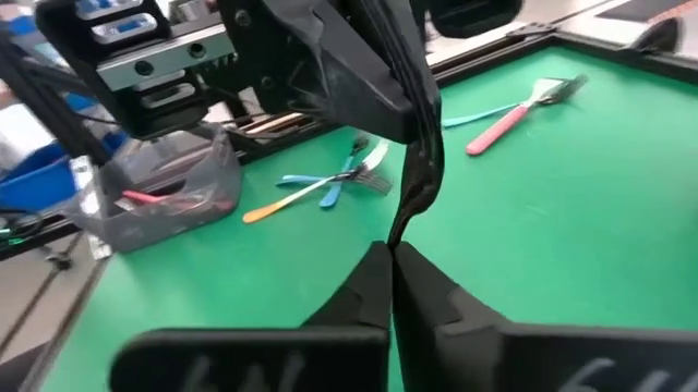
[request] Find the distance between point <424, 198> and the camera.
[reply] 10.0 centimeters.
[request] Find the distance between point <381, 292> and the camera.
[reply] 7.2 centimeters.
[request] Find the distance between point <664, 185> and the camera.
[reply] 28.9 centimeters.
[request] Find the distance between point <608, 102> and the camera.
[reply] 40.1 centimeters.
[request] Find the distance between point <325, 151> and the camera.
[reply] 51.7 centimeters.
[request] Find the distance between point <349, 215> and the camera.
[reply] 38.6 centimeters.
